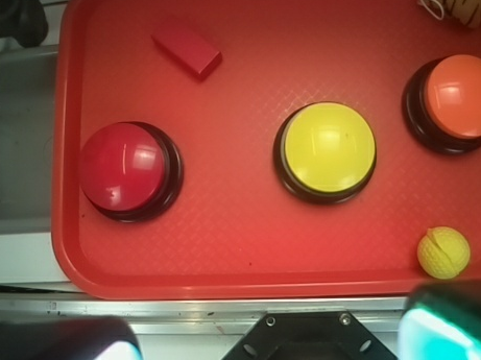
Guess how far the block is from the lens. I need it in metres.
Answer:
The camera is 0.294 metres from the block.
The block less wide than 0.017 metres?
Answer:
nope
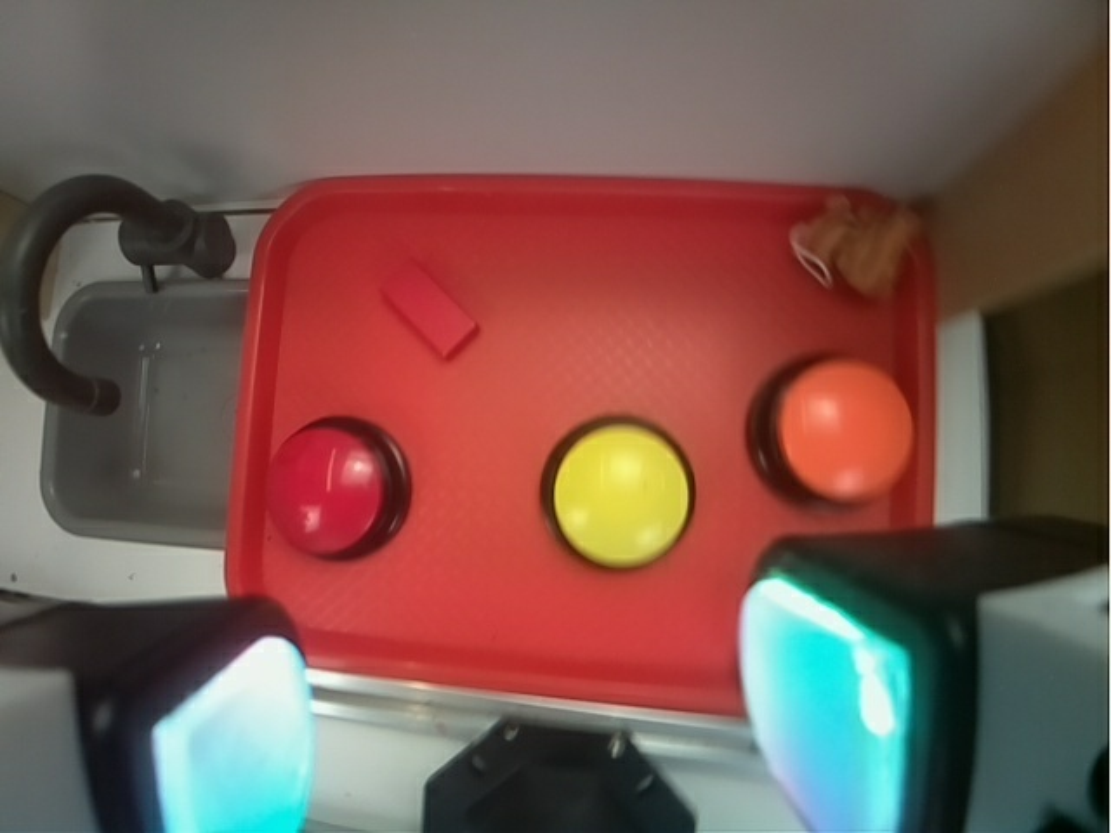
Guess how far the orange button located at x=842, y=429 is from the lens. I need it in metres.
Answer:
The camera is 0.292 metres from the orange button located at x=842, y=429.
